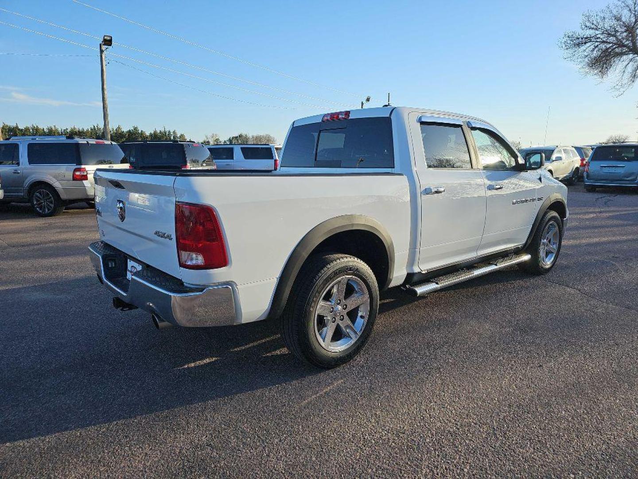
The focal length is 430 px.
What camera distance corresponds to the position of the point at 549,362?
321cm

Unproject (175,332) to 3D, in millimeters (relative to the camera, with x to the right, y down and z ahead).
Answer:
(-1225, 797, 3689)

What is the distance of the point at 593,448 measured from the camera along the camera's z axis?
2.27 metres

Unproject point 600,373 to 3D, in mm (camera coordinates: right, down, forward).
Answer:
(1992, 945, 3055)

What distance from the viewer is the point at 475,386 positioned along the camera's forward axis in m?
2.88

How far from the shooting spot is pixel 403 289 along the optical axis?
12.1 ft

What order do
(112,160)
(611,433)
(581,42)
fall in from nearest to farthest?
(611,433) < (112,160) < (581,42)

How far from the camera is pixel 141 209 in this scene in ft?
9.17

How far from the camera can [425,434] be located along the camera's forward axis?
2.39m

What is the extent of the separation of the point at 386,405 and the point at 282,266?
1076mm

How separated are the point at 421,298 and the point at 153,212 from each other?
2984 millimetres

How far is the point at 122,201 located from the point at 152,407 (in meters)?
1.42

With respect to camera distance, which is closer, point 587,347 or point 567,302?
point 587,347

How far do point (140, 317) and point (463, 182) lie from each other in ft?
10.6

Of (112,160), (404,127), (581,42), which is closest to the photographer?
(404,127)

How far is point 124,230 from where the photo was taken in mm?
3115

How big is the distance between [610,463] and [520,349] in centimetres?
130

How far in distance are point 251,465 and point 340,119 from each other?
10.1 feet

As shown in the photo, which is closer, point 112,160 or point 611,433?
point 611,433

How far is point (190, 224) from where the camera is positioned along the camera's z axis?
2.42 meters

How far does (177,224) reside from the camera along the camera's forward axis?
2.46 metres

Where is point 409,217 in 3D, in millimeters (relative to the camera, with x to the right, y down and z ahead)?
(732, -173, 3486)

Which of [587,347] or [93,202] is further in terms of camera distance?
[93,202]
